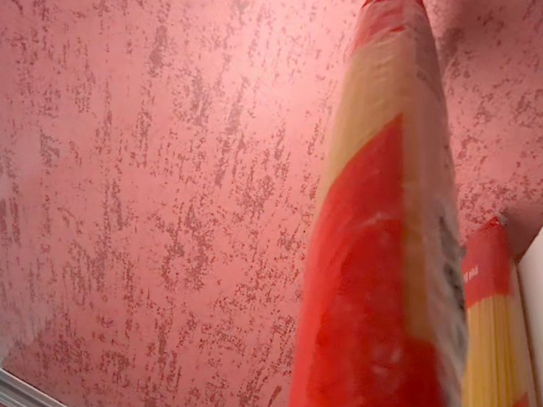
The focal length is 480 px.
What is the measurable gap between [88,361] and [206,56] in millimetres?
550

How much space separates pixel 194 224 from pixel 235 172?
90mm

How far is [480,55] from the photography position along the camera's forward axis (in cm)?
33.0

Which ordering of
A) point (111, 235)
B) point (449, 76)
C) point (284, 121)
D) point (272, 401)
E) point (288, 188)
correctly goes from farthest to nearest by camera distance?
1. point (272, 401)
2. point (111, 235)
3. point (288, 188)
4. point (284, 121)
5. point (449, 76)

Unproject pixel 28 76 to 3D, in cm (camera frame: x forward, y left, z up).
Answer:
(52.4, 23.4, 11.8)

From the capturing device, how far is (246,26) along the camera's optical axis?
0.397 meters

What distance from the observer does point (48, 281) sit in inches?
28.00

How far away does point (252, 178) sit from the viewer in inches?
18.60

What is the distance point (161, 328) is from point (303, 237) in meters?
0.278

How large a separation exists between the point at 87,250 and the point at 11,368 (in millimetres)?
429

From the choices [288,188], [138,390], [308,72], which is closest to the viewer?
[308,72]

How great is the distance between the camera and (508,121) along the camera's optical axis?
0.343 meters

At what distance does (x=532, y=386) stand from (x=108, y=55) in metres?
0.424

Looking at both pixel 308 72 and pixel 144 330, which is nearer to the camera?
pixel 308 72

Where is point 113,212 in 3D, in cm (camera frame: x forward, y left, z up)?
(57.9, 17.1, -0.9)

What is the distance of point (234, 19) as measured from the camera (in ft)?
1.304

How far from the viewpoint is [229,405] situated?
0.704 meters

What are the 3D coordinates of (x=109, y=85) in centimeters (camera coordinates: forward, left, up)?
(48.6, 14.7, 10.4)

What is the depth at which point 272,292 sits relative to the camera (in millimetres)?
543

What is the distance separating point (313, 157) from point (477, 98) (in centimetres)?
14.9

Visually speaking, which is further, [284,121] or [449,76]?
[284,121]

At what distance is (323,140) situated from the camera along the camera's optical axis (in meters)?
0.419
